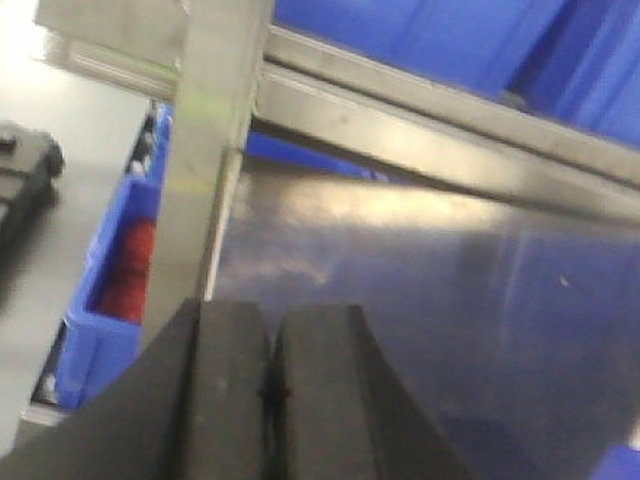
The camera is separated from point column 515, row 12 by 68.2 centimeters.
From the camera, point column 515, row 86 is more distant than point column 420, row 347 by 33.6 centimeters.
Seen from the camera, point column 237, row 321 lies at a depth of 11.2 centimeters.
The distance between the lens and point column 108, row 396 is 8.6 centimeters.
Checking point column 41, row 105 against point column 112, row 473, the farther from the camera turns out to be point column 41, row 105.
